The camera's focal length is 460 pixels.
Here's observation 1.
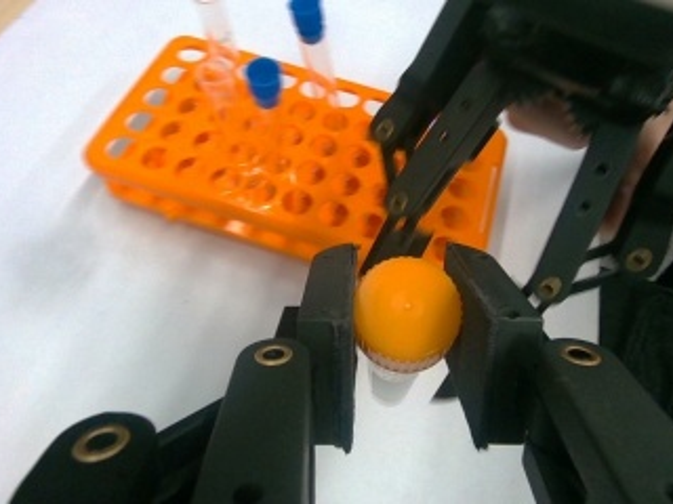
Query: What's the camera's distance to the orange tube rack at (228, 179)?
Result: about 27.5 cm
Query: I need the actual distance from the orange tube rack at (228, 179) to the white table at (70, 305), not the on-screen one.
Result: about 12.2 cm
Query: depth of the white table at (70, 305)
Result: about 28.1 cm
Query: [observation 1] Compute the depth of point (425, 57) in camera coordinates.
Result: about 13.9 cm
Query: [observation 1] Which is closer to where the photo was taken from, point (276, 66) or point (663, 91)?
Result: point (663, 91)
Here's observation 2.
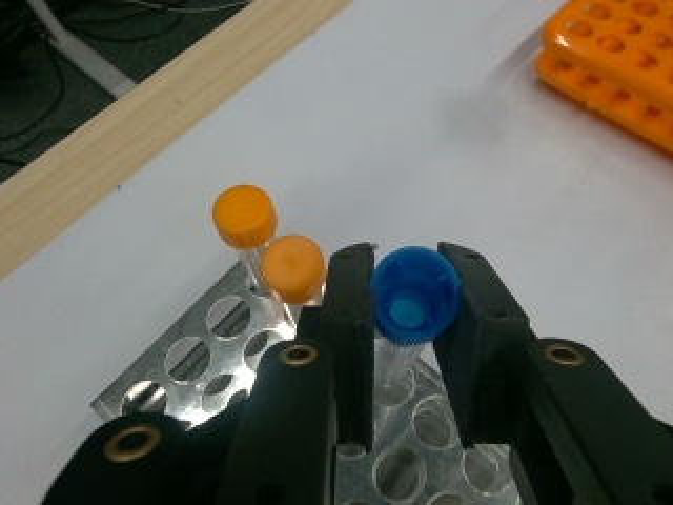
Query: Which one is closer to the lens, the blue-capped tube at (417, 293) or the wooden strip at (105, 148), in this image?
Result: the blue-capped tube
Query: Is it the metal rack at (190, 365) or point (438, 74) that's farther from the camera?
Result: point (438, 74)
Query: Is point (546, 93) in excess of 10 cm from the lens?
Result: yes
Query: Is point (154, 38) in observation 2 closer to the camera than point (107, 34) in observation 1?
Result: no
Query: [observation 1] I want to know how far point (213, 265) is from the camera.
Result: about 29.6 cm
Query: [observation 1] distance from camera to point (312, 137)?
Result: about 28.7 cm
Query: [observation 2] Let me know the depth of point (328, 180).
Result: about 31.4 cm
